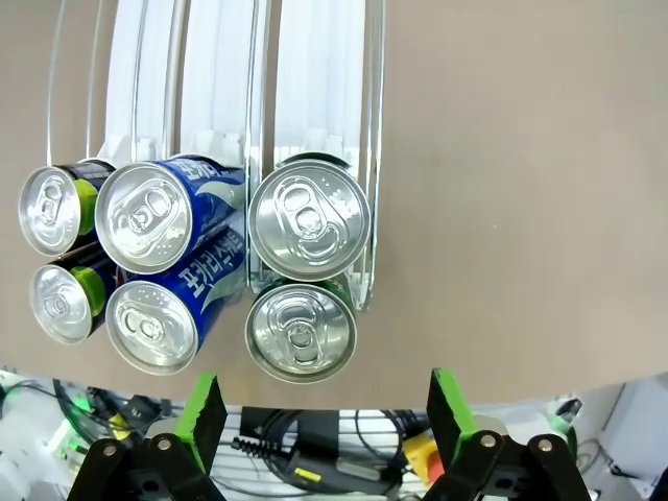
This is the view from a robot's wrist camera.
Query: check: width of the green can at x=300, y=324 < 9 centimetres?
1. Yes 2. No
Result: 1. Yes
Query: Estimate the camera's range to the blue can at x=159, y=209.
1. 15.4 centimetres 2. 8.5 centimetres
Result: 1. 15.4 centimetres
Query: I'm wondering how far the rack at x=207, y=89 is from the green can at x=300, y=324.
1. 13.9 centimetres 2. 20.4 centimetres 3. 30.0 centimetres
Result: 2. 20.4 centimetres
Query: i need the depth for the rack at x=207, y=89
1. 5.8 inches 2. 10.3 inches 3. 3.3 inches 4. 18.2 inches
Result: 2. 10.3 inches
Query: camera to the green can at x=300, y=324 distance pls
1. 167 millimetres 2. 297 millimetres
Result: 1. 167 millimetres
